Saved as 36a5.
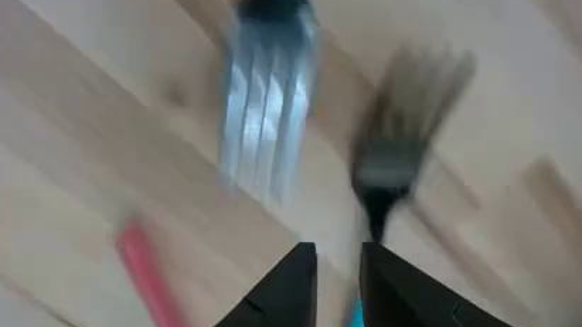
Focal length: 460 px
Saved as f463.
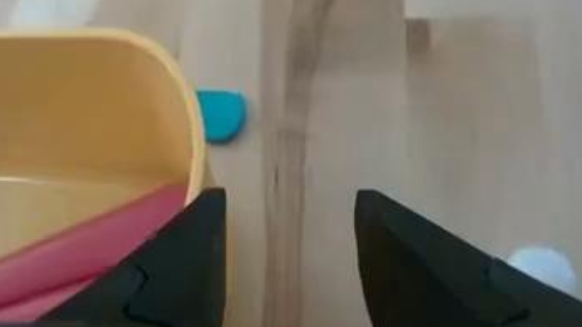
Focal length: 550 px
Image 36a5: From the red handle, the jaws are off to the right as seen in the photo.
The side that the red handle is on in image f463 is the left.
